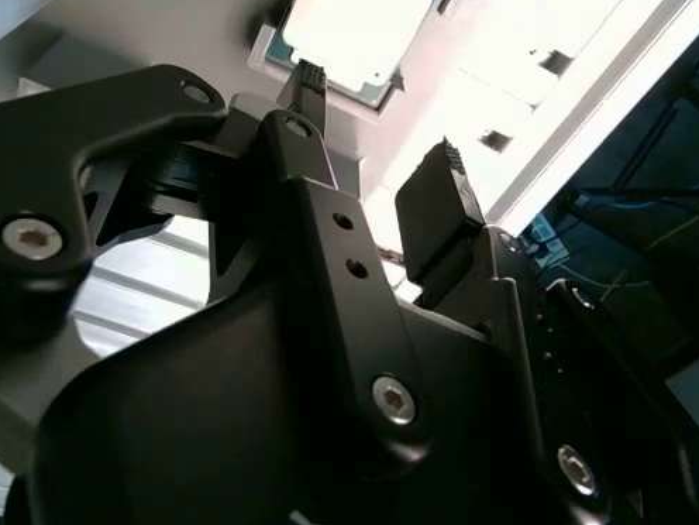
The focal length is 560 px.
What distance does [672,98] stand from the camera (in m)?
1.11

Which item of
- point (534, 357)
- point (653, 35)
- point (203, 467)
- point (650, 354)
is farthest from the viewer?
point (650, 354)

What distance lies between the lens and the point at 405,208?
165 millimetres

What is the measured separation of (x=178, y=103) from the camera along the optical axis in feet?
0.34

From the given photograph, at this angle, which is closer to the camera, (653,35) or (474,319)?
(474,319)

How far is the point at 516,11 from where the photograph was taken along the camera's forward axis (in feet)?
0.68

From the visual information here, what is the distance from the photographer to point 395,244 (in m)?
0.28

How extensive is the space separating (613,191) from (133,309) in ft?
3.75

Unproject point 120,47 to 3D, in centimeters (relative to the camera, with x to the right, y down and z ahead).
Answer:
(-8.8, -8.2, 20.6)

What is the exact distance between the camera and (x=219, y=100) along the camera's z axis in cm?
11.3

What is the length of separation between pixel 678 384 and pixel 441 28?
1.74 m

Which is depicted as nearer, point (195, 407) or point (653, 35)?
point (195, 407)

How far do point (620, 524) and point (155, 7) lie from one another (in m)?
0.21

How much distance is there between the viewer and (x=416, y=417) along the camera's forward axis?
0.07 metres

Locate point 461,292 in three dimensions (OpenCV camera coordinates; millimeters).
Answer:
(25, 7, 126)

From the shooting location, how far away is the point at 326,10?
0.18 metres

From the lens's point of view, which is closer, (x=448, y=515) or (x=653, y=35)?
(x=448, y=515)

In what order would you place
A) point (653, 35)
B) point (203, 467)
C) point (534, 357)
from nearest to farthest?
point (203, 467)
point (534, 357)
point (653, 35)

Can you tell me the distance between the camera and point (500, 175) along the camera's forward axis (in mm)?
258

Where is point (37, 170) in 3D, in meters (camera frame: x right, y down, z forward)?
(-0.043, -0.013, 0.075)

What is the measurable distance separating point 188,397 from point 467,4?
0.18 meters

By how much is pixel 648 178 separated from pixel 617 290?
1.110 feet

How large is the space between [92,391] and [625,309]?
5.357 feet
